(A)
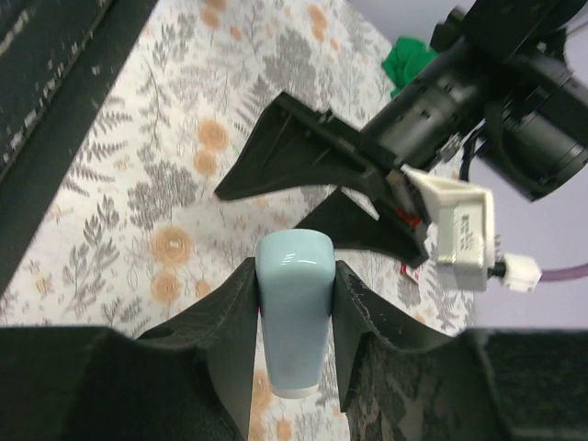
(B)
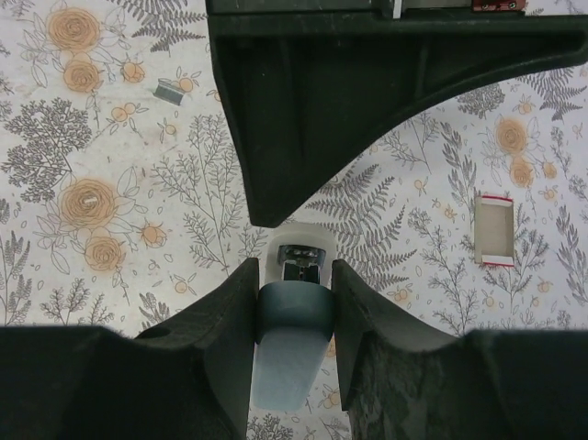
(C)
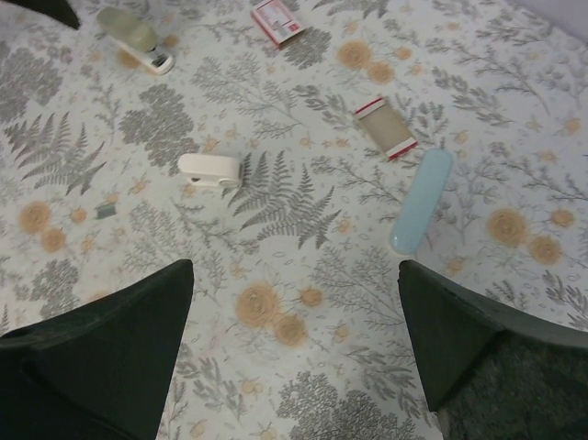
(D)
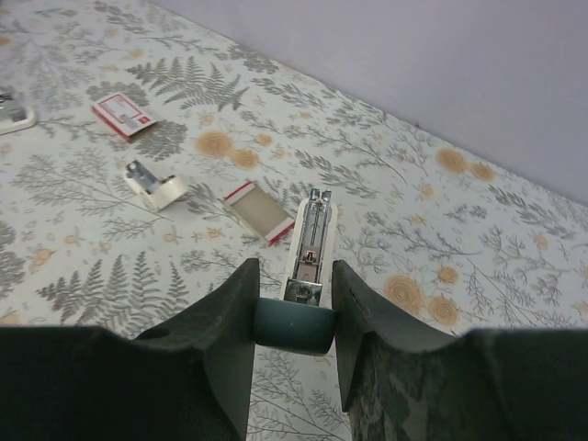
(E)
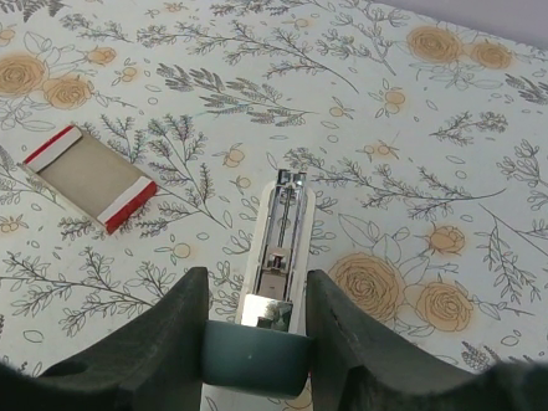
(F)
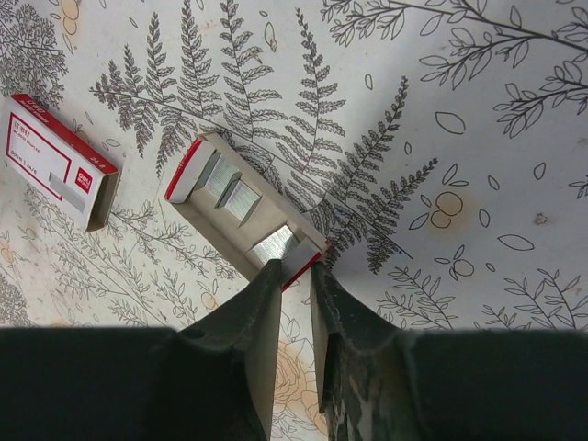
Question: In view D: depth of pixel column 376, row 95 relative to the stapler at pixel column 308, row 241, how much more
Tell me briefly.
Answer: Depth difference is 31.1cm.

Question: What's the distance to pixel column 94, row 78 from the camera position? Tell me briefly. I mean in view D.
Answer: Roughly 44.2cm from the viewpoint.

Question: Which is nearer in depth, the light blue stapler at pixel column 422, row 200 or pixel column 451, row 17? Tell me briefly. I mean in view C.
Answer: The light blue stapler at pixel column 422, row 200, it seems.

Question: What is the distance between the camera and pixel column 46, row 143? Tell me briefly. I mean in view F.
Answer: The camera is 17.8cm from pixel column 46, row 143.

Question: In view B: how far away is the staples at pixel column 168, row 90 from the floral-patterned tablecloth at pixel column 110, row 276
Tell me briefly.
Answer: Around 16.2cm.

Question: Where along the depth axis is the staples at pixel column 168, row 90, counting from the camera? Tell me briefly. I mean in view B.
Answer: The depth is 30.6cm.

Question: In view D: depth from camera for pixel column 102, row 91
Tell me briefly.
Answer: 43.3cm.

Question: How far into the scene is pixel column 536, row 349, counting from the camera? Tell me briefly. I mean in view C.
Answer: About 6.3cm.

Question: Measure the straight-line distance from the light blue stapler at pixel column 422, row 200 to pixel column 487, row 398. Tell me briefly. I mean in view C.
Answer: Around 27.1cm, point to point.

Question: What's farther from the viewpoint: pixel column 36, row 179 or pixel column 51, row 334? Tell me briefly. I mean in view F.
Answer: Pixel column 36, row 179, I'd say.

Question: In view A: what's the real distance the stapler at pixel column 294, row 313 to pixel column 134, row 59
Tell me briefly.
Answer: About 37.8cm apart.

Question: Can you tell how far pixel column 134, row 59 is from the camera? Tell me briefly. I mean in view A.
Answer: It's about 39.0cm away.

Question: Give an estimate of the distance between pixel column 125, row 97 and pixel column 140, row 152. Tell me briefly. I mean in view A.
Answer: It's about 6.3cm.

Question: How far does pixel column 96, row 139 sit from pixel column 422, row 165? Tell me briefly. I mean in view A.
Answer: I get 29.8cm.

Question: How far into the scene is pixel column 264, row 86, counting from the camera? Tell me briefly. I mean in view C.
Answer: 43.3cm.

